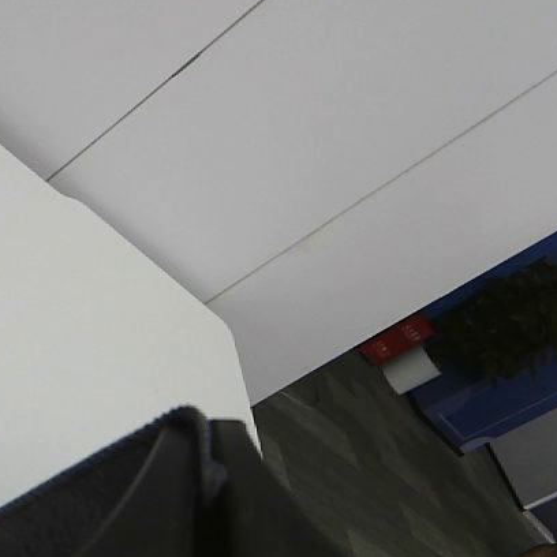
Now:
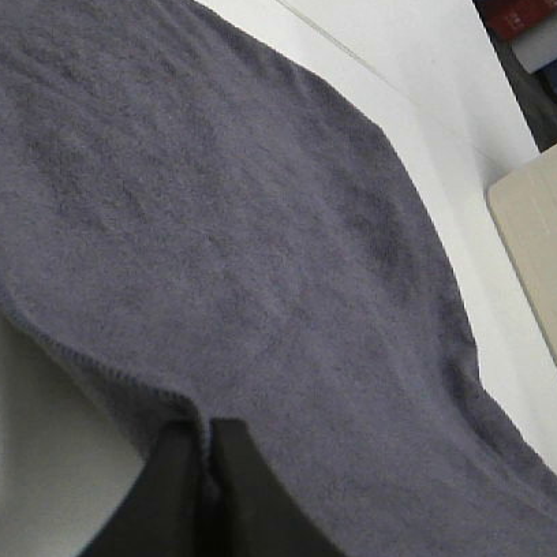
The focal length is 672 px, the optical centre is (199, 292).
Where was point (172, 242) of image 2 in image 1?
out of view
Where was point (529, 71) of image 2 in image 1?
[398, 392]
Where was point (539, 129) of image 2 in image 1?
[408, 448]
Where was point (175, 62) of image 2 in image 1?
out of view
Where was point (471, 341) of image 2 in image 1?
out of view
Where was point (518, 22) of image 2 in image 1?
[385, 350]
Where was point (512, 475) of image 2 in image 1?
out of view
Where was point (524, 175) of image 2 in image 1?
out of view
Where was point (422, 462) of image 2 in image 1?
out of view
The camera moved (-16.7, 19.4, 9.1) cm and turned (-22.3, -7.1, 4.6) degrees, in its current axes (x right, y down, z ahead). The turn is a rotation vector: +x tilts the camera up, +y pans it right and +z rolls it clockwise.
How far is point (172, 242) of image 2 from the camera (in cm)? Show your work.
In image 1: out of view, so can't triangulate
Estimated depth ~ 27.2 cm
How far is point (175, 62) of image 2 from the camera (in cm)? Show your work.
In image 1: out of view, so can't triangulate
Estimated depth ~ 33.5 cm
